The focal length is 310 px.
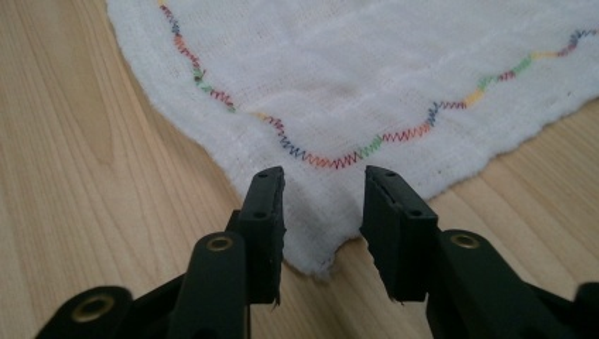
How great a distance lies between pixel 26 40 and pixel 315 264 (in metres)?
0.178

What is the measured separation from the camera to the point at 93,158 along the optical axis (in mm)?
126

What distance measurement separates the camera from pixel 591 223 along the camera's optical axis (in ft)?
0.389

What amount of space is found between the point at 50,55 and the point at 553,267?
23.6 cm

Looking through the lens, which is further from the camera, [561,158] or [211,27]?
[211,27]

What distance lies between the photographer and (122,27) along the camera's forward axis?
0.155 m

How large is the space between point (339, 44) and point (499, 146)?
0.286 ft

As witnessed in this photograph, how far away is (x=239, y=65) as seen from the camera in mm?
147

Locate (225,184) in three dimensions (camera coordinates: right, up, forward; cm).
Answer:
(-2.9, -0.6, 12.0)

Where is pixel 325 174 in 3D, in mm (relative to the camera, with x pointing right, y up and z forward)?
(9, -2, 101)

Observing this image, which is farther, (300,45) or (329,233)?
(300,45)

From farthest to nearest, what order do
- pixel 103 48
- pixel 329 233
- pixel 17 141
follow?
pixel 103 48 > pixel 17 141 > pixel 329 233

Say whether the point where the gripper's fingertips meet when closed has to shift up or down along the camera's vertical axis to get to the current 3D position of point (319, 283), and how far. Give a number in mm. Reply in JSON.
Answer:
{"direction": "down", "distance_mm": 34}

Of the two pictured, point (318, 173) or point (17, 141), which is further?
point (17, 141)

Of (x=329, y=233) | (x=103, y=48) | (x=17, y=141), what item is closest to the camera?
(x=329, y=233)

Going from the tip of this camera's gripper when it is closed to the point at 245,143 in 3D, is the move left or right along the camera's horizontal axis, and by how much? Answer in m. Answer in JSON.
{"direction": "left", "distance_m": 0.028}

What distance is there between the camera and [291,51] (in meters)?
0.150

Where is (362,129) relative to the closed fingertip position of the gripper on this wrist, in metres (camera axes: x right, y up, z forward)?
(0.016, 0.023, 0.010)

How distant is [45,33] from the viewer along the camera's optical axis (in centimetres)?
15.4

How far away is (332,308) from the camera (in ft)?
0.344

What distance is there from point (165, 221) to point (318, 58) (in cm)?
10.0

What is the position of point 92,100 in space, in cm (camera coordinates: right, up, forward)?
(-9.3, 3.1, 13.8)

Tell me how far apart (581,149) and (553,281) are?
0.204 feet

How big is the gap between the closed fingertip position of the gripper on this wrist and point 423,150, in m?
0.050

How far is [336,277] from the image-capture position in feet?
0.358

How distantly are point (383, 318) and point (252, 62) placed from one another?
122 mm

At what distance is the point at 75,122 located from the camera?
0.133 metres
